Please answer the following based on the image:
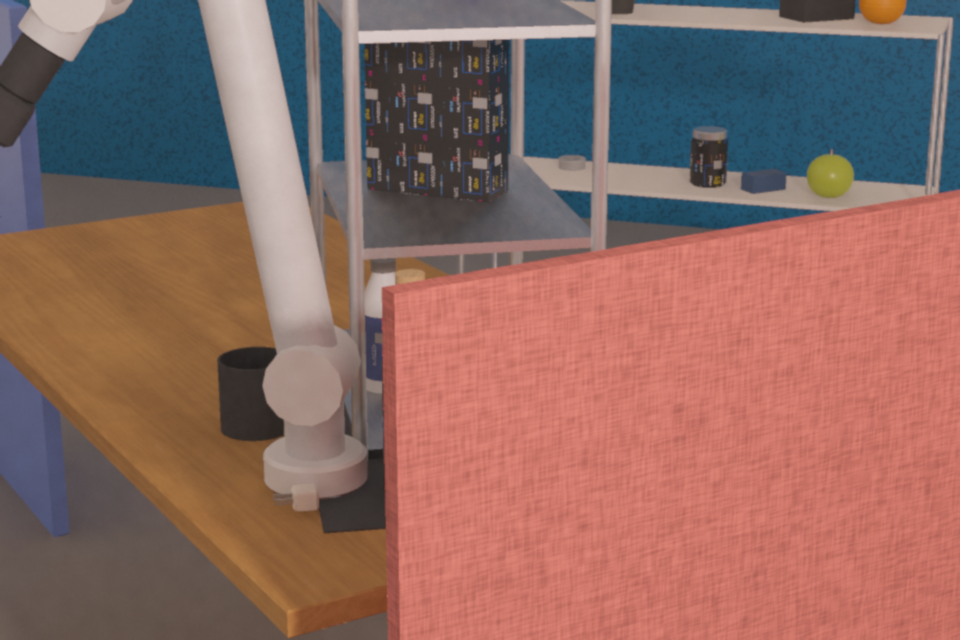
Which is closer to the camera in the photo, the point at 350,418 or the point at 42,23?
the point at 42,23

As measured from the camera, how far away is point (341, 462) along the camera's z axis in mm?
1748

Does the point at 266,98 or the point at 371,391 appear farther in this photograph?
the point at 371,391

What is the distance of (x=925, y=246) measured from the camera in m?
1.478

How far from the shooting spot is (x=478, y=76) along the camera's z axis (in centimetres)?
192.1

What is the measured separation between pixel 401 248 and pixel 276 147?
0.625 ft

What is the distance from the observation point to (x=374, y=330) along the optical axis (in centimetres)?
198.5

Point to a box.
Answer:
(438, 118)

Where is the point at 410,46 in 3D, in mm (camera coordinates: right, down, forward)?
(-79, -311, 1945)

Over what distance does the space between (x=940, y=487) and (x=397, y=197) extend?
2.380 feet

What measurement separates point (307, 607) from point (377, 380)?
1.673ft

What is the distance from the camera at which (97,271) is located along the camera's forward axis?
254.0 cm

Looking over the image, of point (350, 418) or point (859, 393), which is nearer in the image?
point (859, 393)

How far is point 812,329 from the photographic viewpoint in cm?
143.5

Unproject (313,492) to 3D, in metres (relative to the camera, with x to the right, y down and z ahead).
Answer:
(-0.167, 0.173, 1.712)

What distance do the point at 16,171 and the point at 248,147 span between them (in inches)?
58.27

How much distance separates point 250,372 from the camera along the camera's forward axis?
6.158 feet

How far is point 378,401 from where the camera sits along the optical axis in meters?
1.982
